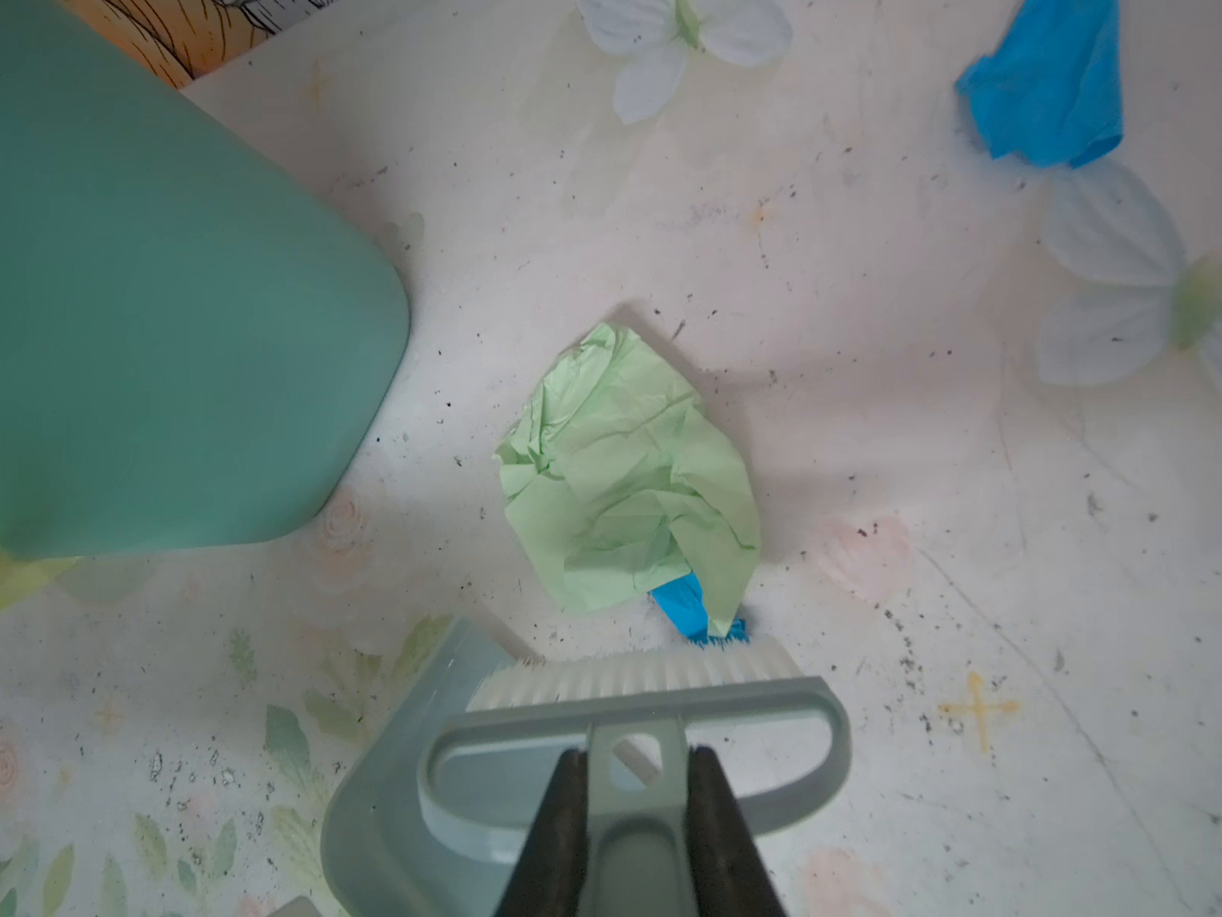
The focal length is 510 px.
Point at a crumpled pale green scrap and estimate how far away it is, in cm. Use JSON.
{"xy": [627, 483], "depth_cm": 23.2}
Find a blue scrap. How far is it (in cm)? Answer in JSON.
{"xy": [1045, 86], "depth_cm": 19.4}
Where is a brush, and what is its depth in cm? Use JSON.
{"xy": [636, 715], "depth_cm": 9.3}
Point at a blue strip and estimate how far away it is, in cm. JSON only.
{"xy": [678, 608], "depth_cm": 22.3}
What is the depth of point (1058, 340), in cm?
19.3
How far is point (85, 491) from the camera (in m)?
0.193
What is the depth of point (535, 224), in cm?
27.3
